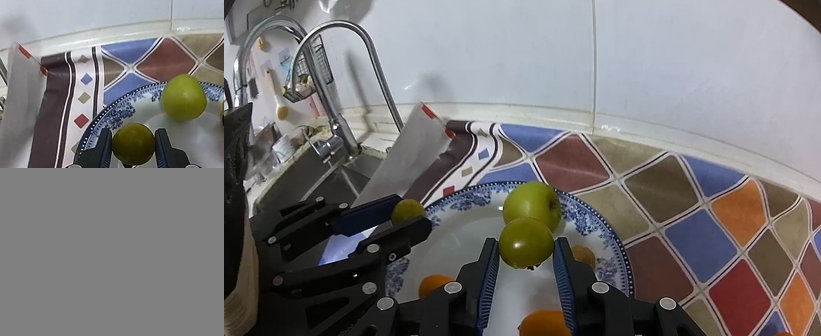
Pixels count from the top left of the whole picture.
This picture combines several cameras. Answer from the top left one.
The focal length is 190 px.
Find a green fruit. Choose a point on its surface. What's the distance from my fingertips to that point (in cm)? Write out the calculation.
Where the fingertips would meet: at (132, 135), depth ~ 13.1 cm
Green fruit: at (133, 144), depth ~ 10.6 cm
Forward = object depth - fingertip depth = 10.6 - 13.1 = -2.5 cm
Right of the fingertips ~ 0.0 cm
Down from the fingertips ~ -0.1 cm
Distance = sqrt(forward**2 + right**2 + down**2) = sqrt((-2.5)**2 + 0.0**2 + (-0.1)**2) = 2.5 cm
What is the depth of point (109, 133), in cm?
11.5
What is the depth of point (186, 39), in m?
0.264
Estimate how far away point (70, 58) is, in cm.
24.6
